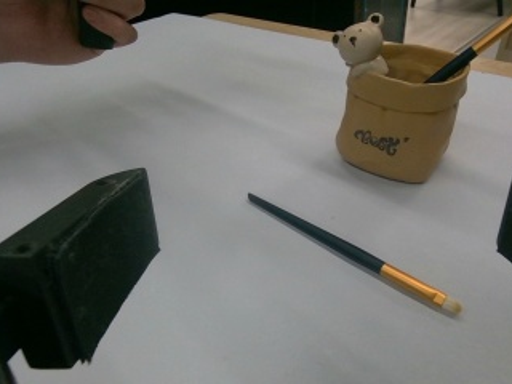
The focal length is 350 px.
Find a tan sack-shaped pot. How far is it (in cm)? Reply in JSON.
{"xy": [394, 132], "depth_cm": 22.9}
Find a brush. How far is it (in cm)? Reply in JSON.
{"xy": [418, 288], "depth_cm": 18.1}
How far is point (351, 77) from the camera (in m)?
0.231
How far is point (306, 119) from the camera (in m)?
0.337
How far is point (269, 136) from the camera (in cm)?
31.7
